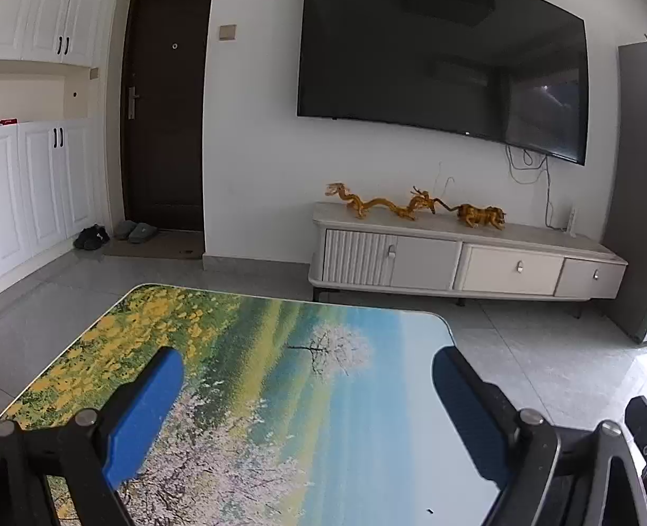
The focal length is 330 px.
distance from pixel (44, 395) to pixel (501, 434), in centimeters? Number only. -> 47.2
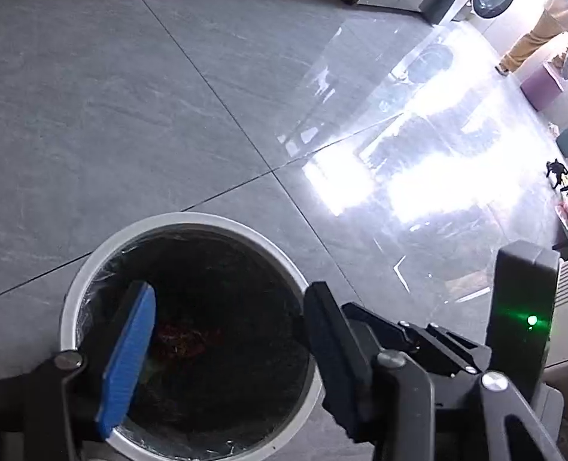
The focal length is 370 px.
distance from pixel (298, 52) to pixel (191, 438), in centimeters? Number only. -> 105.5
